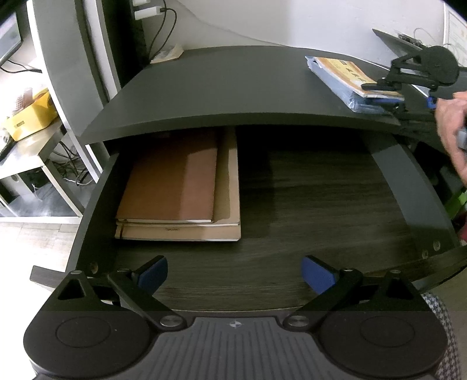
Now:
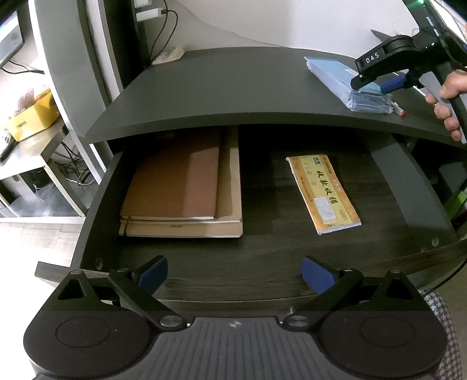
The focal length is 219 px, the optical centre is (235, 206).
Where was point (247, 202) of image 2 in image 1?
[245, 203]
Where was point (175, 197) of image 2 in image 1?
[171, 199]
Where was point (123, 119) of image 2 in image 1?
[119, 119]
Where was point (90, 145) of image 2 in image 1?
[86, 146]
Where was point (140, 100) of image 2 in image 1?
[137, 100]
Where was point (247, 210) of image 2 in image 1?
[244, 212]
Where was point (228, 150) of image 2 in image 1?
[227, 151]
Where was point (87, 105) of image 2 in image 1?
[85, 105]
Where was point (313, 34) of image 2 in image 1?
[312, 33]
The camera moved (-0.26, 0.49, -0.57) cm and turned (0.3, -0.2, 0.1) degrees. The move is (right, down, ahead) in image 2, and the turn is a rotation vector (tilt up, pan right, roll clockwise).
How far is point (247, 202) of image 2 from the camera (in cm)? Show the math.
Same point in image 1: (245, 203)
Lens distortion: small
Without the rotation = (245, 203) rotated by (-0.3, 0.2, -0.1) degrees = (246, 204)
Parallax in y = 204 − 202 = 2 px, too small to triangulate
Depth ≈ 34.4 cm
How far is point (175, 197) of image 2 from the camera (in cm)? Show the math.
Same point in image 1: (171, 199)
Lens distortion: small
Without the rotation = (171, 199) rotated by (-0.3, 0.2, -0.1) degrees = (172, 200)
Parallax in x = 172 − 175 = -3 px, too small to triangulate
Depth ≈ 31.0 cm
